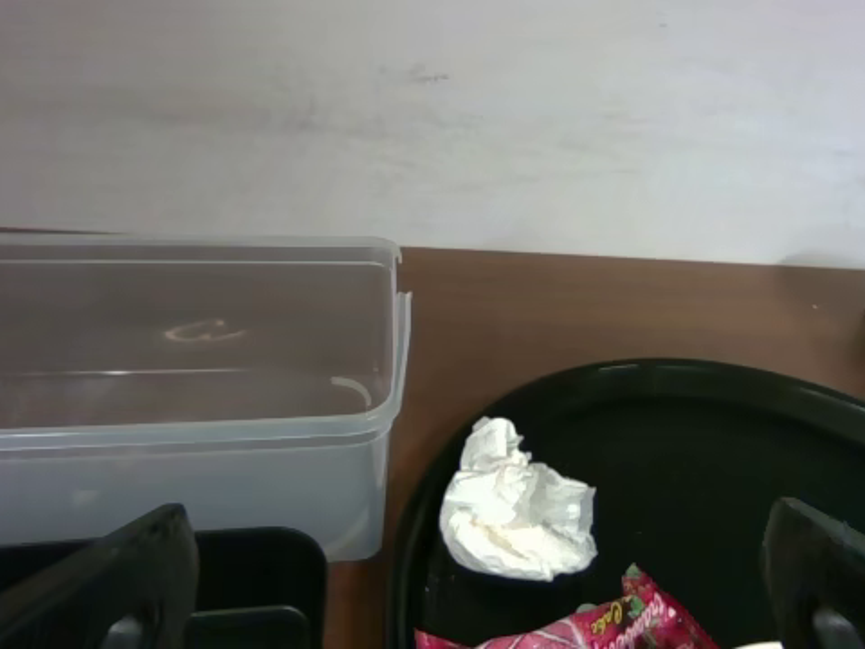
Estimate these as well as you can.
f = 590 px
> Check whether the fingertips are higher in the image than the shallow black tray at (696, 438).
no
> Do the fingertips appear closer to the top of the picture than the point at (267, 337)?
no
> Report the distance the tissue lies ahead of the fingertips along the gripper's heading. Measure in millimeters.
148 mm
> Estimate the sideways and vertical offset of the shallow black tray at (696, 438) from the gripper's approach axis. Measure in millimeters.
135 mm right, 162 mm down
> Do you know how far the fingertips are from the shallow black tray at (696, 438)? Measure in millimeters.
319 mm
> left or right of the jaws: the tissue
right
